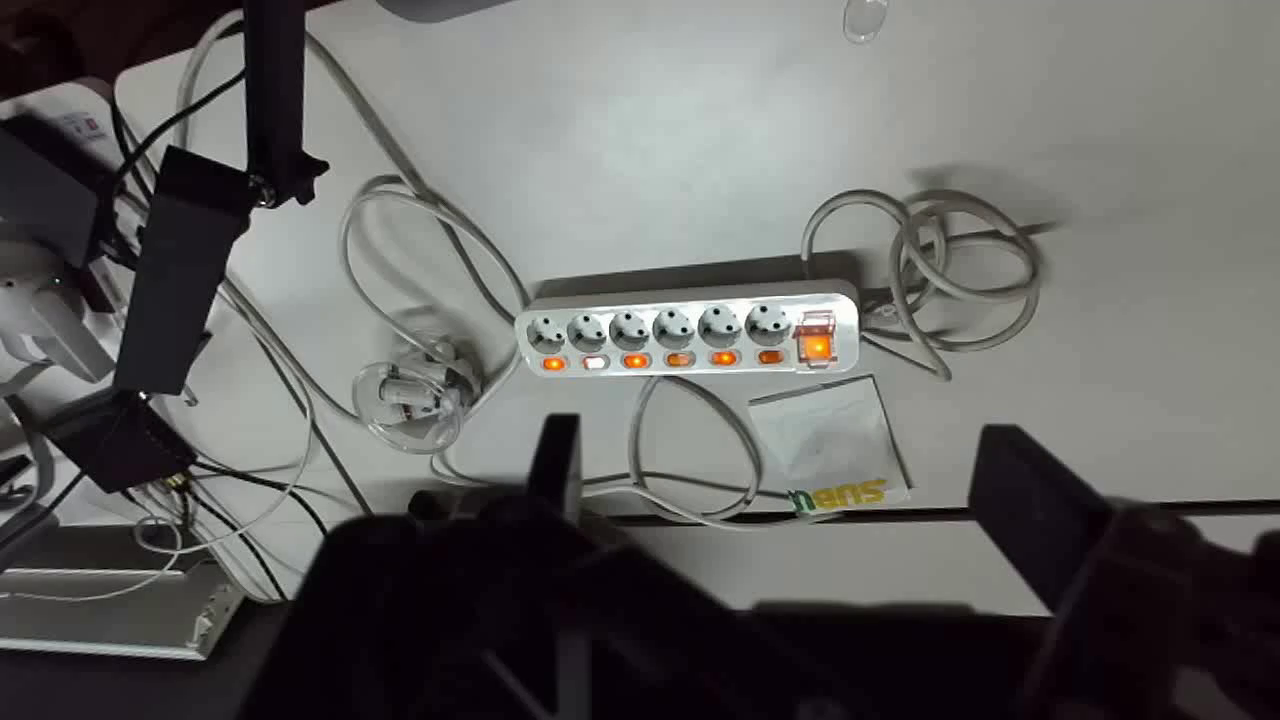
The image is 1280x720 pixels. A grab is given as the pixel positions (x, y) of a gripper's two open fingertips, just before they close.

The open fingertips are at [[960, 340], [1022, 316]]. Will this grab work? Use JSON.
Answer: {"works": false, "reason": "too_narrow"}

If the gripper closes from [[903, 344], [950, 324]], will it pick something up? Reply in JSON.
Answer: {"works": true}

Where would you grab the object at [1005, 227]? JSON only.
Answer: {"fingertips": [[893, 321], [930, 304]]}

